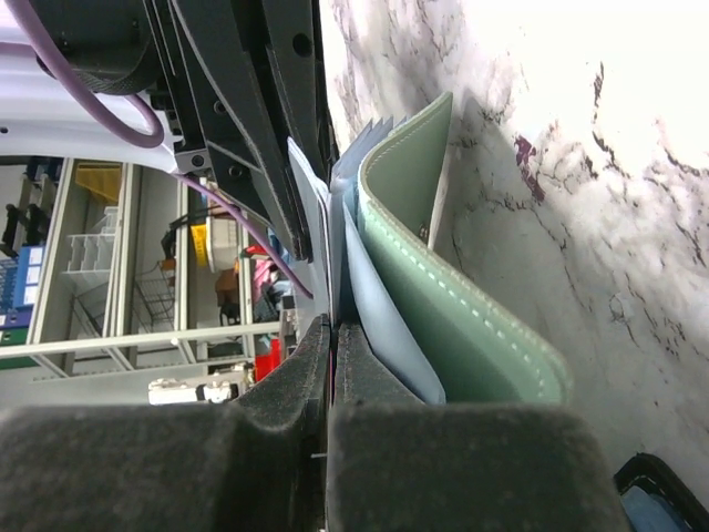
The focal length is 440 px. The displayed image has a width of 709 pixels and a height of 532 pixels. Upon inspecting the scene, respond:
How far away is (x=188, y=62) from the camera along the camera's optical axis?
175 mm

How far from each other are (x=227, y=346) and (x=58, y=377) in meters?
0.883

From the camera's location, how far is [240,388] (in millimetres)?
1136

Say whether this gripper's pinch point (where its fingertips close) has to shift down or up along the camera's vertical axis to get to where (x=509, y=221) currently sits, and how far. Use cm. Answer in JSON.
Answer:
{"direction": "up", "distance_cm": 3.7}

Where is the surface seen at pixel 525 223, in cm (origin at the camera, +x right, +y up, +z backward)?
(5.7, 1.6, -14.7)

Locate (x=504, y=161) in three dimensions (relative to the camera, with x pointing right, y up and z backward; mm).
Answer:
(53, 39, -156)

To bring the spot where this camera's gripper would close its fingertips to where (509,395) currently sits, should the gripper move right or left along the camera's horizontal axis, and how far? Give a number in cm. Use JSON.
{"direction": "right", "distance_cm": 3.7}

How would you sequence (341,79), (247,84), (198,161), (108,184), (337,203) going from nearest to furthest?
(337,203) → (247,84) → (198,161) → (341,79) → (108,184)

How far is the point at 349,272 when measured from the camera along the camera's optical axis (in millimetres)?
131

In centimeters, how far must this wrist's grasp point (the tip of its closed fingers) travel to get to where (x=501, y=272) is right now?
6.4

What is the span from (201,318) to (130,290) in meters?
0.396

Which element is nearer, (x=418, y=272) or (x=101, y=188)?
(x=418, y=272)

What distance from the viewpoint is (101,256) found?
231.8 centimetres

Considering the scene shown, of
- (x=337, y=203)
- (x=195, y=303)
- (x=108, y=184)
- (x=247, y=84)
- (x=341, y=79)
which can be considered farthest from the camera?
(x=108, y=184)

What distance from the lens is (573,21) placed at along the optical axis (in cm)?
11.9

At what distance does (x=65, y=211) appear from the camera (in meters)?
2.381

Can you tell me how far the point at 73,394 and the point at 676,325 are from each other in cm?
279.4

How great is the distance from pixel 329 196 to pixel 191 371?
2551mm

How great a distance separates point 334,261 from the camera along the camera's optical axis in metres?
0.129

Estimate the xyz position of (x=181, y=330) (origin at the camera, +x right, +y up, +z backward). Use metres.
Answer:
(-0.861, -0.300, -2.107)

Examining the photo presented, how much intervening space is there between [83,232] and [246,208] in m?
2.781

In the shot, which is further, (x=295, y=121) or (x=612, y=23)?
(x=295, y=121)

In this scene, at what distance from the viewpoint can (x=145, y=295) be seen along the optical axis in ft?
7.772

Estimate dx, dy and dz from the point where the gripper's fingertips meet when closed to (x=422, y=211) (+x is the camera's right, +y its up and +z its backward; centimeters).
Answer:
(3.2, 4.3, -2.5)

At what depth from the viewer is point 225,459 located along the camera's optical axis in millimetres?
36

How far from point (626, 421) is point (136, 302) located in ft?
8.425
